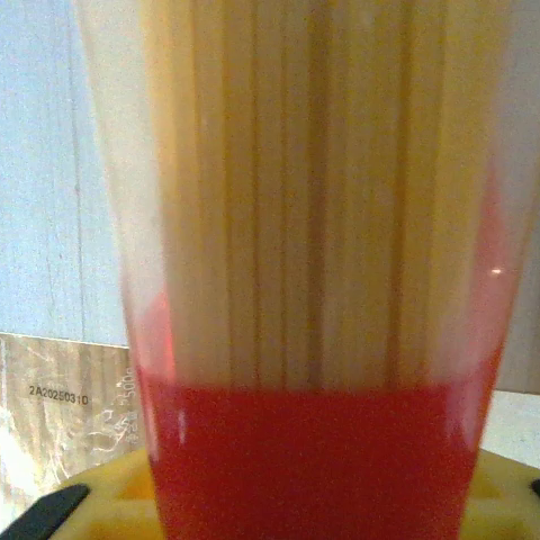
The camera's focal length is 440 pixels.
From fingertips to the red spaghetti pack at <313, 281>, what's the distance?
[1] 0.035 m
[2] 0.052 m
[2] 0.052 m
